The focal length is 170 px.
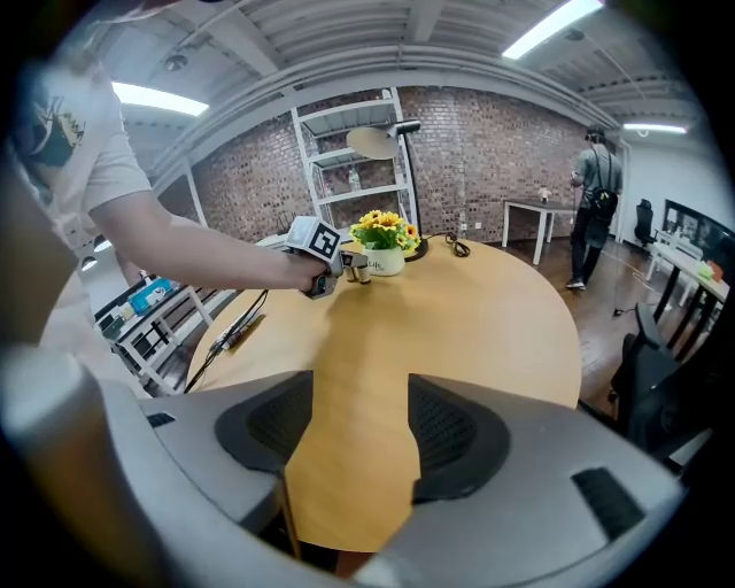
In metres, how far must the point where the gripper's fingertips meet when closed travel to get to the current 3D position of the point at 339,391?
0.155

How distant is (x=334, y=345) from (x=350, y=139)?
54.6 centimetres

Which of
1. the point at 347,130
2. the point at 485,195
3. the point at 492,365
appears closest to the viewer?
the point at 492,365

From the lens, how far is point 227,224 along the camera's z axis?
2354mm

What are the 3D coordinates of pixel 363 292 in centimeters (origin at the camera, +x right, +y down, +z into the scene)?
(-0.1, 1.2, 45.2)

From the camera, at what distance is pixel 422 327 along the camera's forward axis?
0.302 m

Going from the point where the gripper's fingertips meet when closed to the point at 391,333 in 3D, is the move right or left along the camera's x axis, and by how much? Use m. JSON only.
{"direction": "right", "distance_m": 0.057}

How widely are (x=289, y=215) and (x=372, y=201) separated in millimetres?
1200

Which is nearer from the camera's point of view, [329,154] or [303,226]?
[303,226]

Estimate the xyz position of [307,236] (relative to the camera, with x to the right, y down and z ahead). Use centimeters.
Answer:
(-9.9, -9.0, 28.8)

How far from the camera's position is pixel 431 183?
6.658ft

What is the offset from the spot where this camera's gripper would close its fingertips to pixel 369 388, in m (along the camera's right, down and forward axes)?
(0.015, 0.088, 0.115)

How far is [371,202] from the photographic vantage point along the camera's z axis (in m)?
2.203

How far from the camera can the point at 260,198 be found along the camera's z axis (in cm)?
217.5

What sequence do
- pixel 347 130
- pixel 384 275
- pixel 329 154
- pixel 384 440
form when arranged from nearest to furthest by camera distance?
pixel 384 440
pixel 384 275
pixel 329 154
pixel 347 130

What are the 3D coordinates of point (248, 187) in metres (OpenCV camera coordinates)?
(-1.715, -1.490, 2.093)

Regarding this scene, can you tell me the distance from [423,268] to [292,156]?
2484 millimetres

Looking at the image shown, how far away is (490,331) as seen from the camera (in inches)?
10.01

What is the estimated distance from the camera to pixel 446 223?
2264 millimetres

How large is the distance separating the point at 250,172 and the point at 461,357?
3078mm

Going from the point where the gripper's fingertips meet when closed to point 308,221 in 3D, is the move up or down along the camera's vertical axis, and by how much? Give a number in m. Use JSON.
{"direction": "up", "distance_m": 0.175}

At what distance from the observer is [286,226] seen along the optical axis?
7.814 ft

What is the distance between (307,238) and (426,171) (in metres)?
2.395

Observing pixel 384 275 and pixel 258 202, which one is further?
pixel 258 202

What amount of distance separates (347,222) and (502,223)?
237.9 cm

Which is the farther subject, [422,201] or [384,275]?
[422,201]

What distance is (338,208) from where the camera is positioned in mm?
2254
